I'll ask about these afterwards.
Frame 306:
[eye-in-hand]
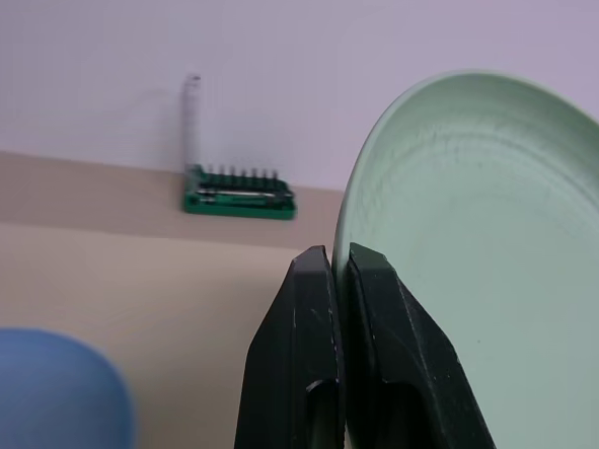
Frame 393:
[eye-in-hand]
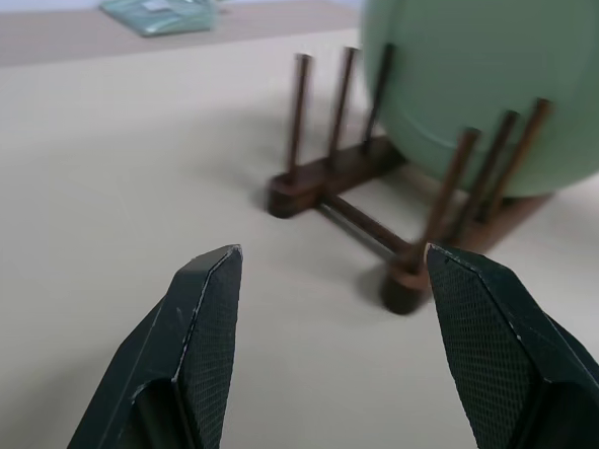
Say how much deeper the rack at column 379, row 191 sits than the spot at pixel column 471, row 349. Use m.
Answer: 0.213 meters
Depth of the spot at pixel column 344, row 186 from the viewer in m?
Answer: 0.280 meters
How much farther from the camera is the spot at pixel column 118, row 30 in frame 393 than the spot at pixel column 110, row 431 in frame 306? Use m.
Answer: 0.289 meters
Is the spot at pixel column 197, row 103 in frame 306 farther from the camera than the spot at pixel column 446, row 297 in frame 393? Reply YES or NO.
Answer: YES
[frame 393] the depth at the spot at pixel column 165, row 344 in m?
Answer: 0.063 meters
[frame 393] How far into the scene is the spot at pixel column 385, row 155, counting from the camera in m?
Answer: 0.307 meters
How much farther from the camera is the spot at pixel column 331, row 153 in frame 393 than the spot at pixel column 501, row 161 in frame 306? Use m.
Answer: 0.104 meters
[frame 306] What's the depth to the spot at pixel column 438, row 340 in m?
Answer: 0.066 meters
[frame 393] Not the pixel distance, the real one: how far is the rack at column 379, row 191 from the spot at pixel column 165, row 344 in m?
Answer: 0.245 meters
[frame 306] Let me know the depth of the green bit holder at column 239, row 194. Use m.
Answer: 0.563 meters
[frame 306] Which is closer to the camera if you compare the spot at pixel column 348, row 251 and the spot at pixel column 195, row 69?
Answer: The spot at pixel column 348, row 251
